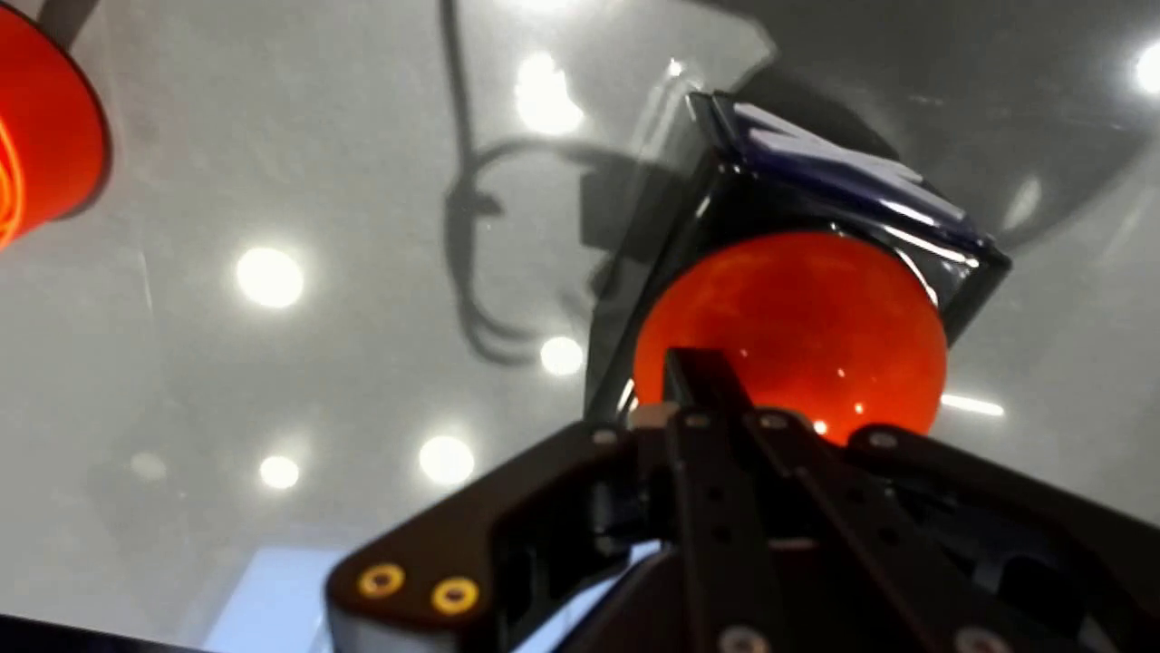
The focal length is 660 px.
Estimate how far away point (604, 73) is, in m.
0.242
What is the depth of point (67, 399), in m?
0.342
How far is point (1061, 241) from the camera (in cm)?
26.3
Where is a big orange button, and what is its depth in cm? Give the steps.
Pixel: (793, 314)
Edge pixels: (656, 302), (946, 361)
Apparent span = sqrt((946 - 656)**2 + (361 - 302)**2) = 296 px
Real span ~ 7.7 cm
Distance = focal length * real span / apparent span = 660 * 7.7 / 296 = 17.2 cm
